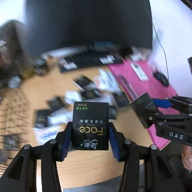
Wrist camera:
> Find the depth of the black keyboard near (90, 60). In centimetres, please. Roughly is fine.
Its depth is about 39 centimetres.
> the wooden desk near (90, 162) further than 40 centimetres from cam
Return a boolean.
False
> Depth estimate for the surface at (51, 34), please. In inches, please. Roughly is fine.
I'd say 9 inches.
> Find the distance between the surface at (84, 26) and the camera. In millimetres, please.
About 239 millimetres.
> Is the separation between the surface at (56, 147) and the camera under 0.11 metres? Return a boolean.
True
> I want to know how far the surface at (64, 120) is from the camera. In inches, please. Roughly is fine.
That's 9 inches.
